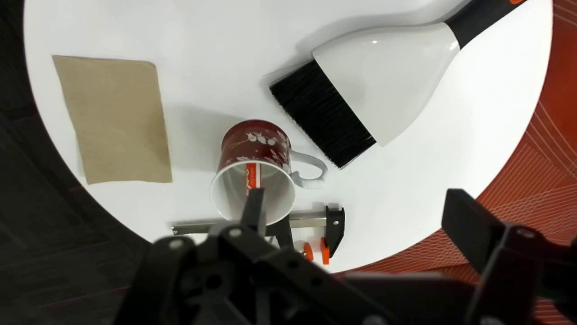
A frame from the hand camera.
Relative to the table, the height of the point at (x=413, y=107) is 2.5 cm.
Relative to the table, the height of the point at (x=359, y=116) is 2.7 cm.
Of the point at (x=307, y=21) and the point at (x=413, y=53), the point at (x=307, y=21) is lower.
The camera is 36.9 cm above the table.
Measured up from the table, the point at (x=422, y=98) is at 2.5 cm.
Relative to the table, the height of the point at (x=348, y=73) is 2.6 cm.
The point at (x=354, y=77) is 2.6 cm above the table.
